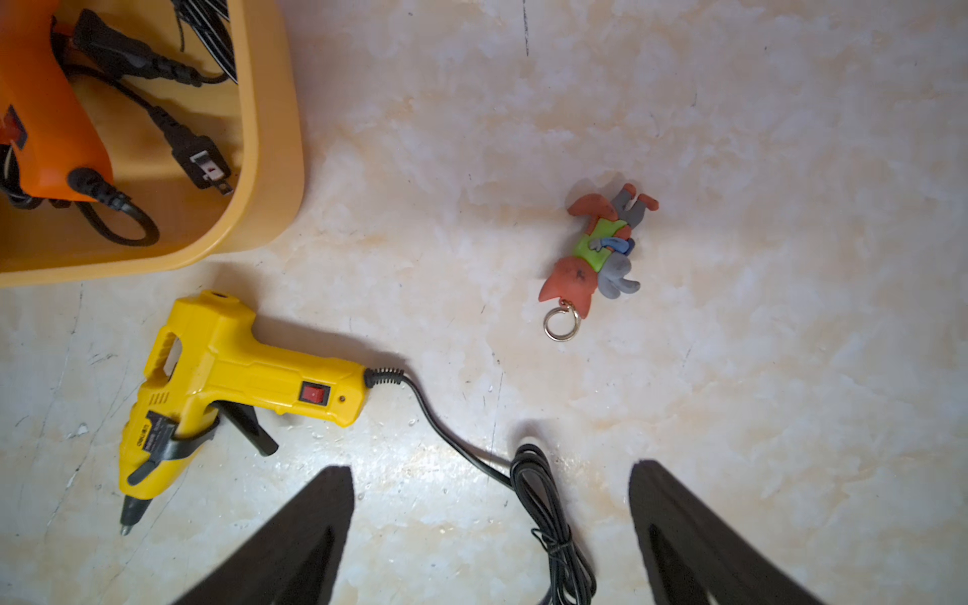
In the wrist image, what vertical offset does the small toy at x=596, y=265 have from the end effector's pointing axis? No need to be exact. Answer: Up: 17 mm.
Tell me whether the small toy at x=596, y=265 is left or right of the end effector. Answer: Right.
Left of the end effector or right of it, where's the yellow glue gun at x=233, y=374? Answer: Left.
